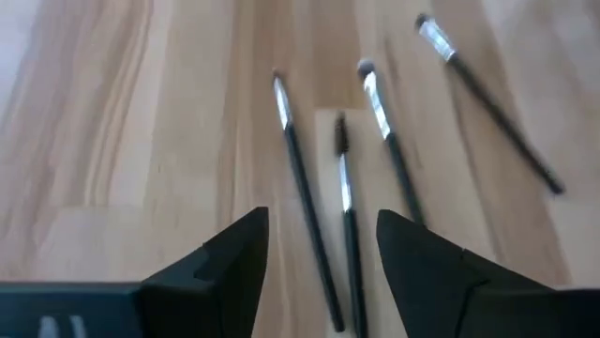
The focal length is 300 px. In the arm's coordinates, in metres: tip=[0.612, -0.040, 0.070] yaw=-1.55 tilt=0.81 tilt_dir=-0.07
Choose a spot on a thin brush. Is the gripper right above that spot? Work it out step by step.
Thin brush: at (305, 198)
Going straight down, the gripper lands at: (315, 249)
Gap right in the picture ≈ -0.004 m
Gap up in the picture ≈ 0.025 m
Picture right, in the arm's axes = (cos(yaw), sin(yaw)) = (cos(-1.55), sin(-1.55)) = (0.021, -1.000)
Picture up, in the arm's axes = (-sin(yaw), cos(yaw)) = (1.000, 0.021)
Move = gap right * picture right + gap up * picture up = -0.004 * (0.021, -1.000) + 0.025 * (1.000, 0.021) = (0.025, 0.005) m
Goal = tip + move = (0.612, -0.040) + (0.025, 0.005) = (0.637, -0.035) m
Length of the move = sqrt(0.025^2 + 0.005^2) = 0.025 m
Lined up (within 0.02 m)? 0.025 >= 0.02, so no
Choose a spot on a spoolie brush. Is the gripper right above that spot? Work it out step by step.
Spoolie brush: at (347, 216)
Going straight down, the gripper lands at: (315, 249)
Gap right in the picture ≈ 0.017 m
Gap up in the picture ≈ 0.017 m
Picture right, in the arm's axes = (cos(yaw), sin(yaw)) = (cos(-1.55), sin(-1.55)) = (0.021, -1.000)
Picture up, in the arm's axes = (-sin(yaw), cos(yaw)) = (1.000, 0.021)
Move = gap right * picture right + gap up * picture up = 0.017 * (0.021, -1.000) + 0.017 * (1.000, 0.021) = (0.017, -0.017) m
Goal = tip + move = (0.612, -0.040) + (0.017, -0.017) = (0.629, -0.057) m
Length of the move = sqrt(0.017^2 + (-0.017)^2) = 0.024 m
Lined up (within 0.02 m)? 0.024 >= 0.02, so no
